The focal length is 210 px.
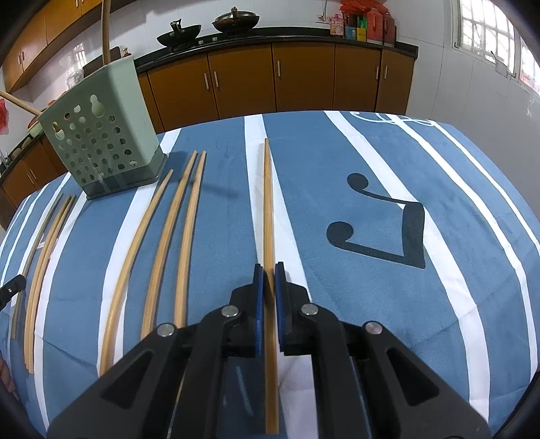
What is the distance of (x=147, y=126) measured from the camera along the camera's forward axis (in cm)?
18.9

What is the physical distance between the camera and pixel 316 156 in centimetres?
21.9

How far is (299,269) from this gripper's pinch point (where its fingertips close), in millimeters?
20

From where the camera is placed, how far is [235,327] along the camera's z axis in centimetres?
7.3

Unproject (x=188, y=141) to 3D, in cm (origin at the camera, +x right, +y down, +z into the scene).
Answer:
(-11.4, -11.1, 26.4)

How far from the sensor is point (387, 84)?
1156 millimetres

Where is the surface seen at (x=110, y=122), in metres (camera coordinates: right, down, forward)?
(-0.155, -0.096, 0.142)

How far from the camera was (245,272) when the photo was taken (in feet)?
0.444

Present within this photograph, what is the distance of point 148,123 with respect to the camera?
7.47 inches

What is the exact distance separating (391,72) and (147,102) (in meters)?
1.758

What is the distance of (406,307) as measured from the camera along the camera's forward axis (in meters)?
0.107

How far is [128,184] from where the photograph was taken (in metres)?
0.205

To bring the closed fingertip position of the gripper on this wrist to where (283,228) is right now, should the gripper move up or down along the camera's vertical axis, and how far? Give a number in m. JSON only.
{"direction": "up", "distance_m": 0.031}

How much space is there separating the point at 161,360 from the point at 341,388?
55 millimetres

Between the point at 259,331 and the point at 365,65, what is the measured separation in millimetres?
1649

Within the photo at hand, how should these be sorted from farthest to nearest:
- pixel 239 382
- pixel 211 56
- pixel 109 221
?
pixel 211 56 → pixel 109 221 → pixel 239 382

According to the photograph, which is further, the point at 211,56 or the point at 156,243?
the point at 211,56

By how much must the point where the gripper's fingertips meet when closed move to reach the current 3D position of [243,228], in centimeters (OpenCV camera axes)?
(-2.1, -3.0, 3.0)

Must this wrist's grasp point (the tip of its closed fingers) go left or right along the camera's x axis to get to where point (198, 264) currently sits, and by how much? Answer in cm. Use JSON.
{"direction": "left", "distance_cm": 5.1}

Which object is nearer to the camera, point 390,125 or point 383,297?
point 383,297

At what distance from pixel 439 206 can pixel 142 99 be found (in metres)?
0.340

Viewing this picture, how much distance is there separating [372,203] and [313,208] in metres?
0.056

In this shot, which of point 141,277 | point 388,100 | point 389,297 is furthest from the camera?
point 388,100

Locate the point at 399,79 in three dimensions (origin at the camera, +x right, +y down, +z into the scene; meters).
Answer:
(1.038, -1.121, 1.120)

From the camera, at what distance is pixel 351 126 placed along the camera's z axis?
27.3cm

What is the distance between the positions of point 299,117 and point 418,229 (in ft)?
0.774

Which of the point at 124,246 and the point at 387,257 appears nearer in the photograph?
the point at 387,257
